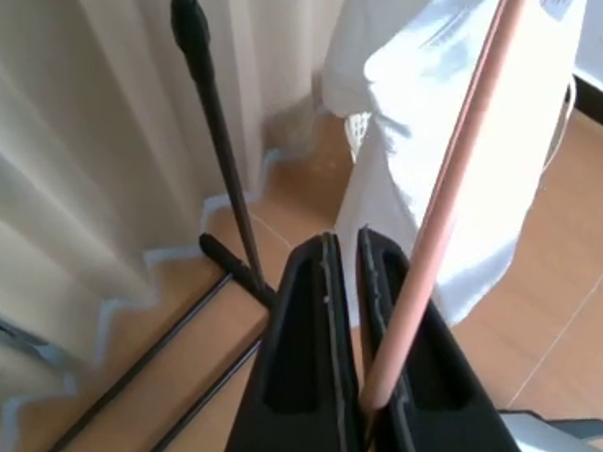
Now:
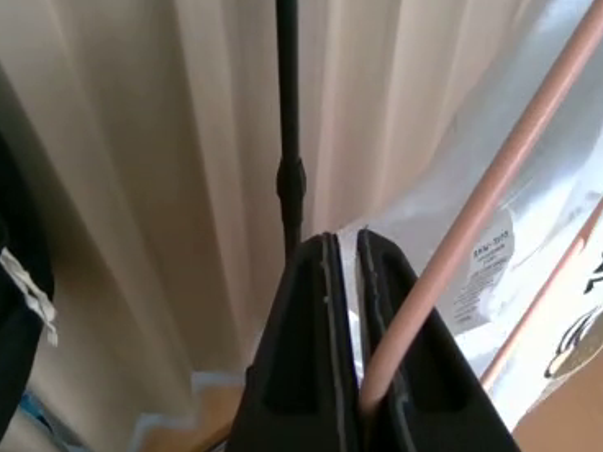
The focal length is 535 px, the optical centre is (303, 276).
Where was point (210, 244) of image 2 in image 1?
[124, 115]
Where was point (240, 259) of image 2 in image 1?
[162, 126]
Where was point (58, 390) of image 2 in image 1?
[2, 299]
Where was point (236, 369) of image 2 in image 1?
[189, 240]
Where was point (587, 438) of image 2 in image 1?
[539, 249]
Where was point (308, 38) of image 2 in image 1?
out of view
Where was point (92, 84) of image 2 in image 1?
out of view
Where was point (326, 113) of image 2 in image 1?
out of view
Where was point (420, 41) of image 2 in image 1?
out of view
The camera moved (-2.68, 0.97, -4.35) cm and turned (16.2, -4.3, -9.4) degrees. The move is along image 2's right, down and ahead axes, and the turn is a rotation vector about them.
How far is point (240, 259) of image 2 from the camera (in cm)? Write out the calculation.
In image 1: (162, 126)
Lens distortion: small
Without the rotation = (162, 126) rotated by (-16.2, 4.3, 9.4) degrees = (222, 265)
Disparity in x = 222 - 240 = -18 px
Pixels from centre = 222 - 303 = -81 px
Depth = (focal length * move right - pixels from centre * move ahead) / disparity = (535 * (-2.68) - (-81) * (-4.35)) / (-18) = (-1433.8 - 352.35) / (-18) = -1786.15 / (-18) = 99.2 cm
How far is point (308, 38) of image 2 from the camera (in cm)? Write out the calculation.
In image 1: out of view, so can't triangulate
Depth by eye ~ 71.3 cm
